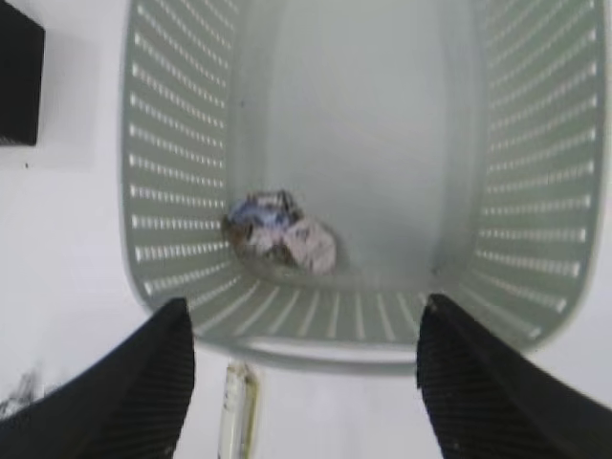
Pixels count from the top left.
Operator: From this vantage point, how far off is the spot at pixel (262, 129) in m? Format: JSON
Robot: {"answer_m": 0.244}
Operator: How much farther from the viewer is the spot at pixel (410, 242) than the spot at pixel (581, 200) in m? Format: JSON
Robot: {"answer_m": 0.082}
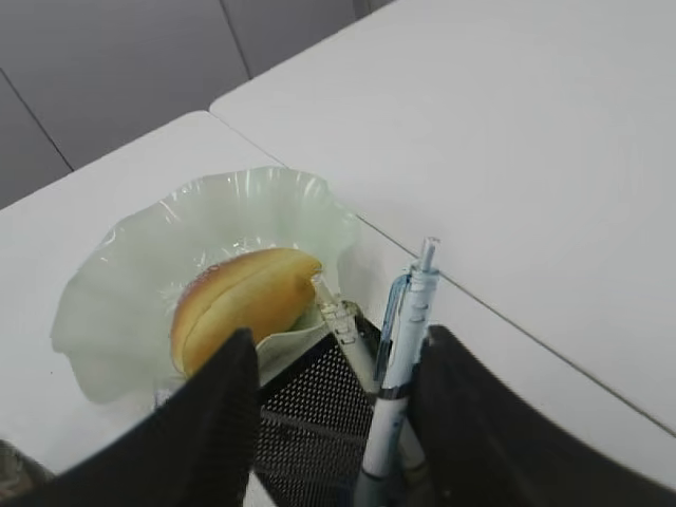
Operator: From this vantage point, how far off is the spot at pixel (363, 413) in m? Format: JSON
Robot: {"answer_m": 0.249}
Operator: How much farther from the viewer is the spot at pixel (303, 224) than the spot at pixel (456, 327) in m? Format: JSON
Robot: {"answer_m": 0.079}
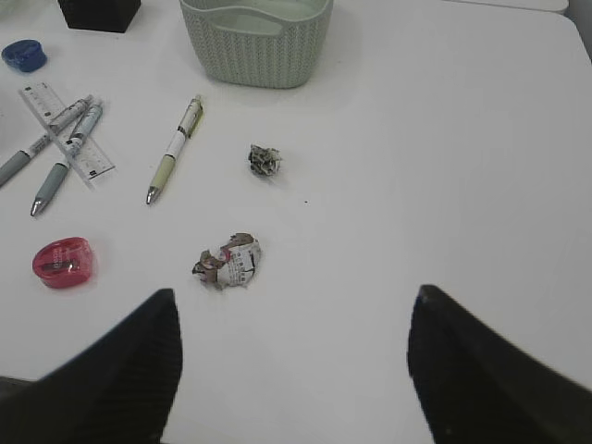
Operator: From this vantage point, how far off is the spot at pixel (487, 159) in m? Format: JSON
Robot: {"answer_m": 0.454}
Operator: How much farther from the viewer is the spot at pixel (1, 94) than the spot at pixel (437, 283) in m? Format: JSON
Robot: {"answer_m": 0.113}
